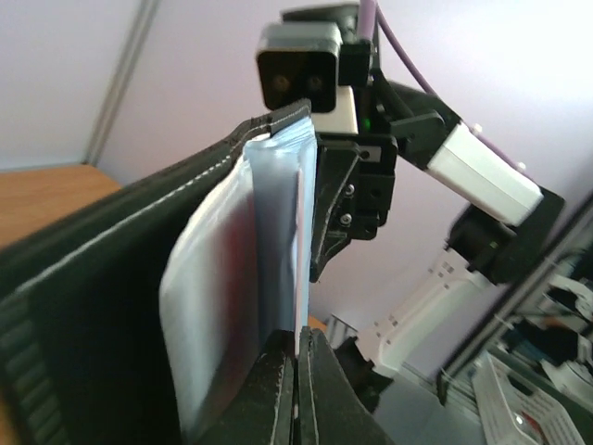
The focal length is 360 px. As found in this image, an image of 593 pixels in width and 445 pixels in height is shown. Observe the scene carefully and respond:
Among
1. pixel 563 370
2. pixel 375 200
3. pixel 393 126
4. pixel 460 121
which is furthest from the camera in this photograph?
pixel 563 370

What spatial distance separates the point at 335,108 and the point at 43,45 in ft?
2.292

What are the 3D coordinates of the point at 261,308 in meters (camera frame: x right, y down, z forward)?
(-0.009, 0.025, 0.102)

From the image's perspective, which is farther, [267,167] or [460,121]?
[460,121]

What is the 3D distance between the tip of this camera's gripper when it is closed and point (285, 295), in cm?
1.4

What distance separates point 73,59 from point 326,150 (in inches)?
29.50

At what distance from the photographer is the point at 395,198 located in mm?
779

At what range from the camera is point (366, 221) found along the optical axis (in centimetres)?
24.0

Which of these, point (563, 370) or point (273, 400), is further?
point (563, 370)

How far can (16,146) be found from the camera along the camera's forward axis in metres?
0.723

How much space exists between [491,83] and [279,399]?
78.1cm

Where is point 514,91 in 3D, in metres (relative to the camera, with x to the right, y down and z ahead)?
(0.416, -0.242, 0.676)

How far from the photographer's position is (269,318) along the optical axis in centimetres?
10.0

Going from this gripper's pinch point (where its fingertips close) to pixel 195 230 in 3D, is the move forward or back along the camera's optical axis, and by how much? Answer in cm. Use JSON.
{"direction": "back", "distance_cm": 2.5}

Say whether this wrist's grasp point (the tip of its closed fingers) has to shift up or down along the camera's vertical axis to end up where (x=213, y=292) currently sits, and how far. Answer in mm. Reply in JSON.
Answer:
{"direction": "up", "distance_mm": 18}

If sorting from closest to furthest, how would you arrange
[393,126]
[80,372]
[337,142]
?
[80,372] < [337,142] < [393,126]

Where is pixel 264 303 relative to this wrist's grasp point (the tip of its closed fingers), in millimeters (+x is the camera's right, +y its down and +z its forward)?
(-9, -11, 5)

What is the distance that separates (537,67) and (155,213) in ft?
2.656

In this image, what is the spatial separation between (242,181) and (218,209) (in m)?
0.013

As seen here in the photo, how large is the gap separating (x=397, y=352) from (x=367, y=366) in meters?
0.046

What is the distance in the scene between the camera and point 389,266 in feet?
2.678

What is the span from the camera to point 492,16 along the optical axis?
65.7 cm

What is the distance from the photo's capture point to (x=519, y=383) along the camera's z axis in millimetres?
959

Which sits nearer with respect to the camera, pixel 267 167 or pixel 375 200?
pixel 267 167

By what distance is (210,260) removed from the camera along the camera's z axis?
0.077 metres

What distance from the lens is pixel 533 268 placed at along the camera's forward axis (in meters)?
0.722

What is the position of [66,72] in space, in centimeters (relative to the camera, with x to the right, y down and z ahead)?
(-46.1, -29.8, 72.9)
